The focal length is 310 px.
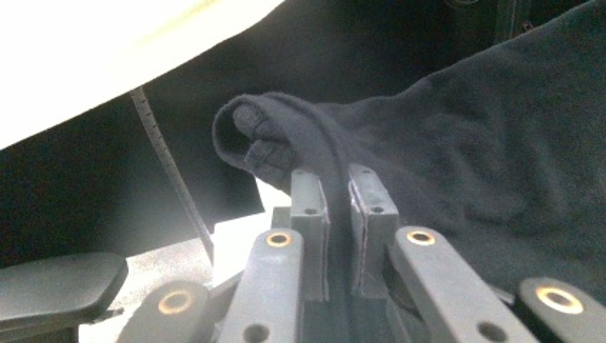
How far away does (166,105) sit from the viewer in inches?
43.18

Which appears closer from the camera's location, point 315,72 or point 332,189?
point 332,189

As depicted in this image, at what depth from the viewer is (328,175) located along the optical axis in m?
0.114

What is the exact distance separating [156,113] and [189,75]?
0.180 metres

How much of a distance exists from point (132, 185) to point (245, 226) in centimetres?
95.5

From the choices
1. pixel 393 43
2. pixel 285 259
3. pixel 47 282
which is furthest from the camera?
pixel 393 43

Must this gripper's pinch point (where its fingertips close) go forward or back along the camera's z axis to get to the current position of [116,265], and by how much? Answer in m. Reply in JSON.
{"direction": "forward", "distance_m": 0.223}

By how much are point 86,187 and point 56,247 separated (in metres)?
0.272

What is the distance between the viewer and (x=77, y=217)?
1.150 meters

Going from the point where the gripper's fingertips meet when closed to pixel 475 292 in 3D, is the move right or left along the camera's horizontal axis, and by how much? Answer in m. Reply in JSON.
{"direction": "right", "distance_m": 0.021}

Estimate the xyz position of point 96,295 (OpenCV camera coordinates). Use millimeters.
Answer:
(-198, 119, 296)

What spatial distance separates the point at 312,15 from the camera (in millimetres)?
1133

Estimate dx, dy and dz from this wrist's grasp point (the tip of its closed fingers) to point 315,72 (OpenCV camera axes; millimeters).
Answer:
(41, -394, 1104)

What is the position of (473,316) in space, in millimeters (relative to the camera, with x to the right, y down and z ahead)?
(27, 23, 49)

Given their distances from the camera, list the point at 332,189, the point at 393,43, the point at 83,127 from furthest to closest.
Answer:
the point at 393,43
the point at 83,127
the point at 332,189

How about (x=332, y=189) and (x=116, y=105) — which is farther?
(x=116, y=105)

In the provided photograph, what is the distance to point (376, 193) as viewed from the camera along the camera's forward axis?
9.1 centimetres

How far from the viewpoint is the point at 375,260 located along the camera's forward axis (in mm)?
82

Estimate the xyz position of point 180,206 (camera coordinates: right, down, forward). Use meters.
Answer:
(-0.498, 0.145, 1.272)

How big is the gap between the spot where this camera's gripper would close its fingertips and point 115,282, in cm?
30.8

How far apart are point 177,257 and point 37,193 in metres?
0.620

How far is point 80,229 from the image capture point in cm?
117.1

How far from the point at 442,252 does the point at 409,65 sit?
56.30 inches

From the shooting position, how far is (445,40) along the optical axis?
1354mm

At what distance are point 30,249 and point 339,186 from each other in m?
1.460

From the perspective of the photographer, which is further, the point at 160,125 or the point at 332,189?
the point at 160,125

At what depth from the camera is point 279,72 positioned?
117.2cm
